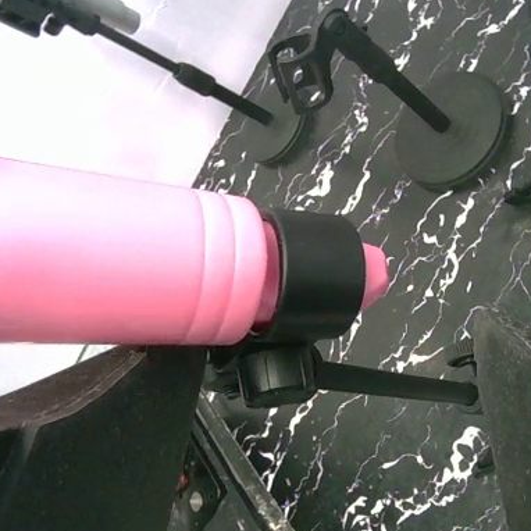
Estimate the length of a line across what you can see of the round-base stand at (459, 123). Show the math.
Real span ≈ 11.1 cm
Endpoints: (410, 177), (496, 84)
Apparent span = √((496 - 410)² + (177 - 84)²) = 127 px
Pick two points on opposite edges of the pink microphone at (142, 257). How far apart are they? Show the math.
Real span ≈ 3.0 cm
Endpoints: (139, 344), (145, 182)
Apparent span = √((145 - 139)² + (344 - 182)²) = 162 px
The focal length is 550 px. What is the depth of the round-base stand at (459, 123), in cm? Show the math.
Distance from the camera = focal length × real span / apparent span = 550 × 11.1 / 127 = 48.1 cm
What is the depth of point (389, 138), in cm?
56.4
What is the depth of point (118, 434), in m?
0.09
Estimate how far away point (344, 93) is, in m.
0.62
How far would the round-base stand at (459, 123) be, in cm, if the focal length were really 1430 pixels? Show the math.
Distance from the camera = focal length × real span / apparent span = 1430 × 11.1 / 127 = 125.0 cm
